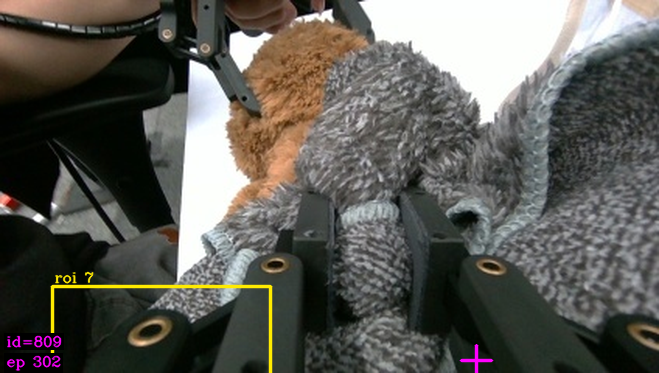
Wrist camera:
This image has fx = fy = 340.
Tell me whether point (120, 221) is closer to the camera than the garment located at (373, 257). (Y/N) N
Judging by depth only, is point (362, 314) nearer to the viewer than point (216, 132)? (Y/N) Y
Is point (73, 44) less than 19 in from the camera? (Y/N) Y
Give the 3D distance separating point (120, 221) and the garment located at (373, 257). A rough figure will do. 54 in or so.
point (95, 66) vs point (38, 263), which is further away It's point (95, 66).
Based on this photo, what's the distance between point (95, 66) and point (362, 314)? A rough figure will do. Looks like 16 in.
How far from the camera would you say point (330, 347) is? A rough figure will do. Its depth is about 3 in.
